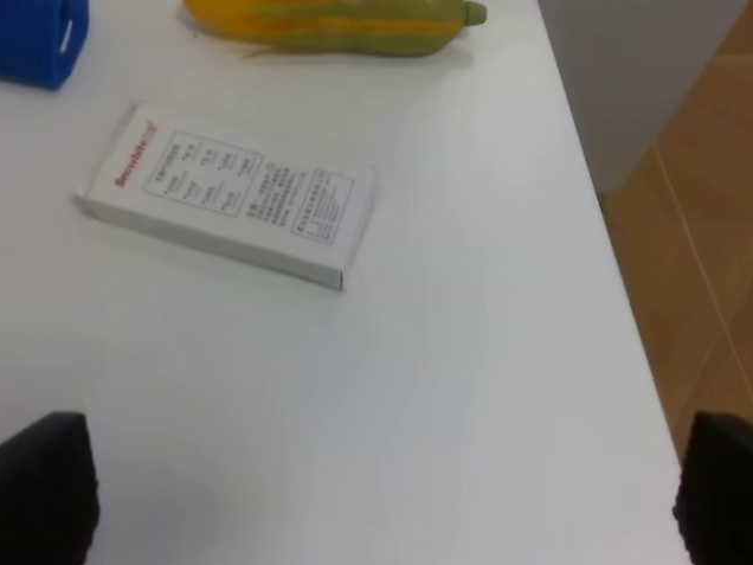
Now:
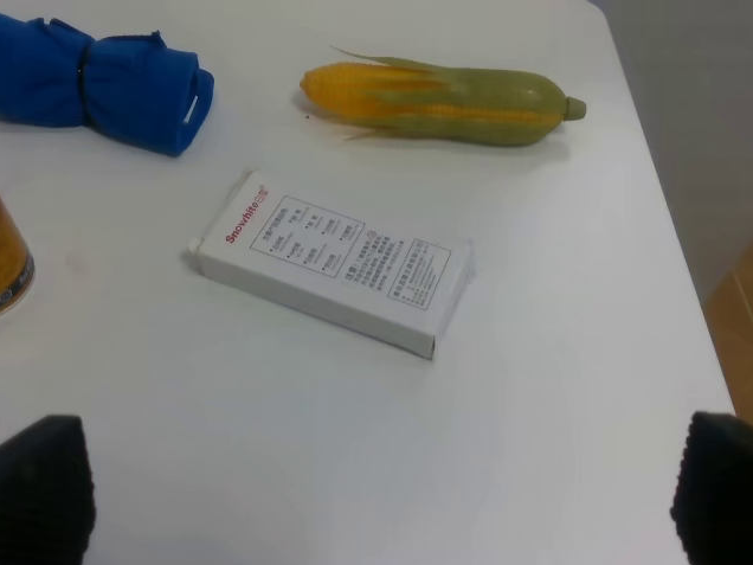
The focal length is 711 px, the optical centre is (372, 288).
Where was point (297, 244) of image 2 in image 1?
[193, 183]
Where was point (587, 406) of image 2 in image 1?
[492, 324]
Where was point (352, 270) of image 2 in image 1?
[253, 207]
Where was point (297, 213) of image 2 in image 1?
[191, 149]
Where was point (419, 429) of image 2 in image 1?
[332, 362]
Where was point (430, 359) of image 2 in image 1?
[340, 290]
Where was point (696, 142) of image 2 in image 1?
[609, 25]
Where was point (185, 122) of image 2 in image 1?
[61, 51]
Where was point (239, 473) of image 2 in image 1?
[155, 422]
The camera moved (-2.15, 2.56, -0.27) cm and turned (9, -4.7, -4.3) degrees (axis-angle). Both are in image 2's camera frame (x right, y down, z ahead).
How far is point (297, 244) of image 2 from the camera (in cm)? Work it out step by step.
Same point in image 1: (193, 183)
Lens distortion: small
With the camera's turn undone = (193, 183) rotated by (-9, 4.7, 4.3) degrees = (260, 286)
Disparity in y = 286 - 244 = 42 px
Pixels from centre = 286 - 288 = -2 px
Depth = (focal length * move down - pixels from centre * move ahead) / disparity = (711 * 2.56 - (-2) * (-0.27)) / 42 = (1820.16 - 0.54) / 42 = 1819.62 / 42 = 43.3 cm
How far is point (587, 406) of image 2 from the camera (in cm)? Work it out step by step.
Same point in image 1: (492, 324)
Lens distortion: small
With the camera's turn undone = (492, 324) rotated by (-9, 4.7, 4.3) degrees = (549, 451)
Disparity in y = 451 - 406 = 45 px
Pixels from centre = 451 - 288 = 163 px
Depth = (focal length * move down - pixels from centre * move ahead) / disparity = (711 * 2.56 - 163 * (-0.27)) / 45 = (1820.16 - (-44.01)) / 45 = 1864.17 / 45 = 41.4 cm
